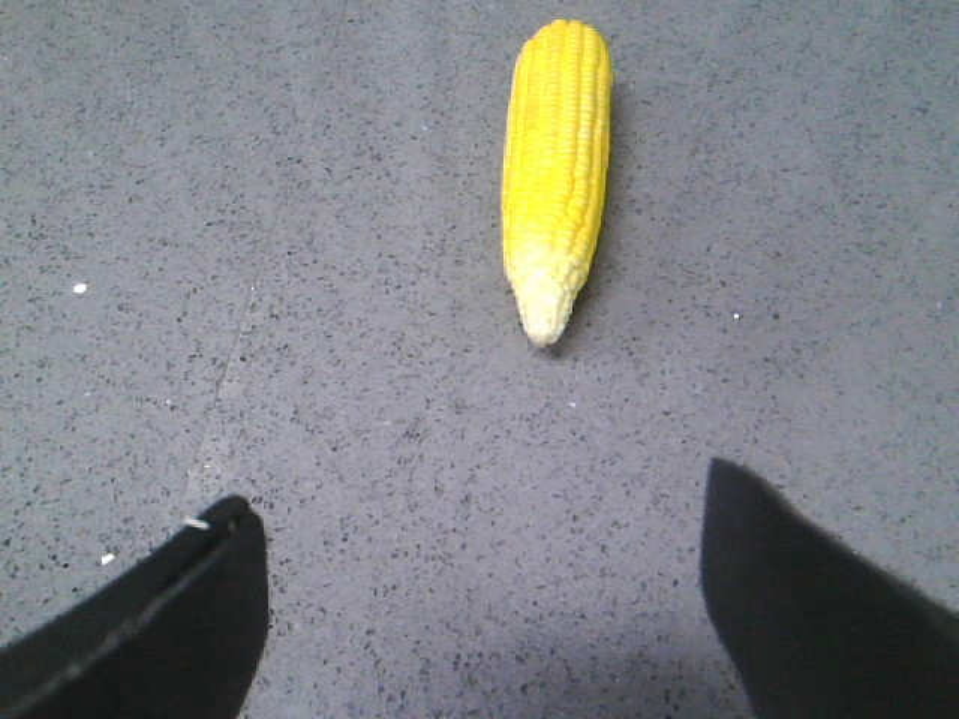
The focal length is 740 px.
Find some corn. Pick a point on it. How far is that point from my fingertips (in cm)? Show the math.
Where the fingertips would meet: pixel (493, 544), depth ≈ 11.7 cm
Corn: pixel (558, 123), depth ≈ 33.4 cm
Ahead = object depth - fingertip depth = 33.4 - 11.7 = 21.7 cm
Right of the fingertips ≈ 3.5 cm
Down from the fingertips ≈ -13.1 cm
Total distance = sqrt(ahead^2 + right^2 + down^2) = sqrt(21.7^2 + 3.5^2 + (-13.1)^2) = 25.6 cm
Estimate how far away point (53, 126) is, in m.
0.402
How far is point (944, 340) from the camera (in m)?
0.319
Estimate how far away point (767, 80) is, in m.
0.418
